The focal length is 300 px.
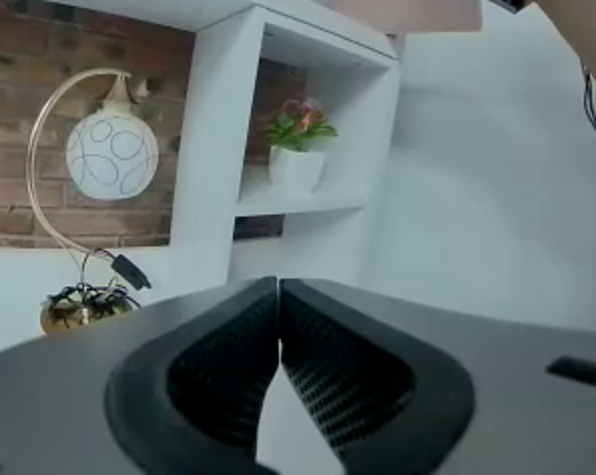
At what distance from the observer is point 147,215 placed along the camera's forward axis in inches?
24.17

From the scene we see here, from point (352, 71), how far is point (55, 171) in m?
0.601

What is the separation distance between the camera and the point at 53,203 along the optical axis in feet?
1.585

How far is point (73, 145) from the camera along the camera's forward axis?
0.325 meters

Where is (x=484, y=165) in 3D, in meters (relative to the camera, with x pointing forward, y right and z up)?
(0.544, 0.370, 0.121)

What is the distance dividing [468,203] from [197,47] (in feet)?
1.970

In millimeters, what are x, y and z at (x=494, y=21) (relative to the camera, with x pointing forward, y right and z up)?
(445, 412, 395)

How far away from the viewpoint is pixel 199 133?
0.420 metres

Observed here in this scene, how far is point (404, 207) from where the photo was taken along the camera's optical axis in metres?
0.699

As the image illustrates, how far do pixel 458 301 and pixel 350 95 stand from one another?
484 mm

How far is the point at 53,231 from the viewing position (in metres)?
0.322

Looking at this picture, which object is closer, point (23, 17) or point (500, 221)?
point (23, 17)

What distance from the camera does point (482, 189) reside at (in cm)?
55.7

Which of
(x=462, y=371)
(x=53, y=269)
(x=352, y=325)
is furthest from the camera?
(x=53, y=269)

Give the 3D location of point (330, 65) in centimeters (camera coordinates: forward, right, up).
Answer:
(49.8, 6.6, 31.5)

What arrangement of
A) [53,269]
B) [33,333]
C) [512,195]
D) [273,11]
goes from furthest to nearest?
[512,195] → [53,269] → [33,333] → [273,11]

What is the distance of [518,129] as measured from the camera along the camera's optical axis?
480 mm

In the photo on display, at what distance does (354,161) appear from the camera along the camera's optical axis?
1.786 ft

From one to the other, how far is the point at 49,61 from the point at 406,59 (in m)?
0.761

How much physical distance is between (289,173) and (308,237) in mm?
245

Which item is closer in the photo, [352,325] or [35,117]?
[352,325]

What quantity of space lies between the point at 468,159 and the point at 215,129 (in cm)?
49.7

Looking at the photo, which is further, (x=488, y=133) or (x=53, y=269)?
(x=488, y=133)
